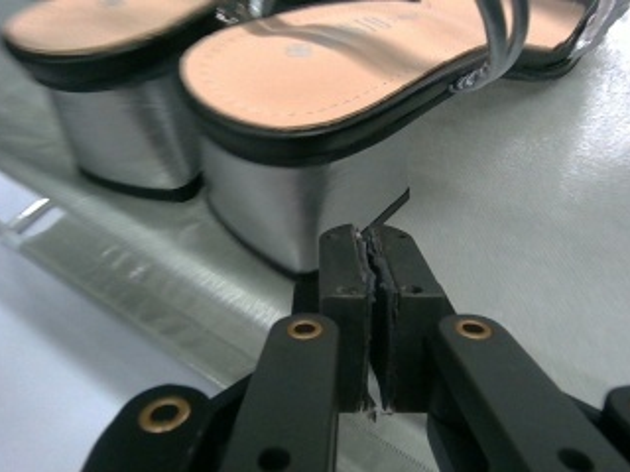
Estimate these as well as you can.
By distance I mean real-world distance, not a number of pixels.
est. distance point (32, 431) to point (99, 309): 3.5 inches
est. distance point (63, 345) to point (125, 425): 12.6 inches
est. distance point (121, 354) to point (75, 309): 2.4 inches
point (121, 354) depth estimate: 12.3 inches
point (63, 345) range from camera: 12.7 inches
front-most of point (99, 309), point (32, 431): point (32, 431)
